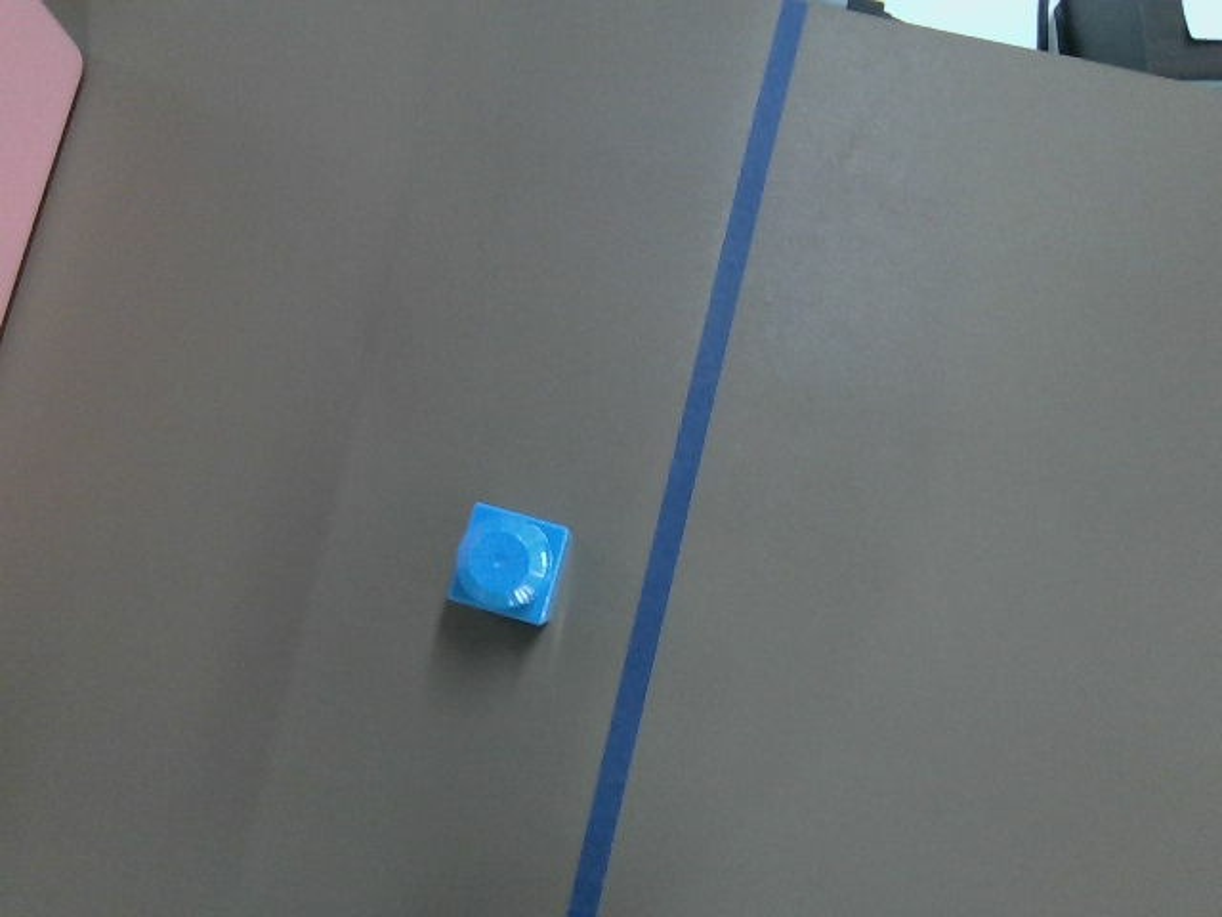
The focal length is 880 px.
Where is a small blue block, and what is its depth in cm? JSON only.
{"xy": [510, 553], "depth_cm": 25.8}
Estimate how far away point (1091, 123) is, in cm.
33.8
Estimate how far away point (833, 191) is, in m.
0.334
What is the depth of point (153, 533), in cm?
31.5
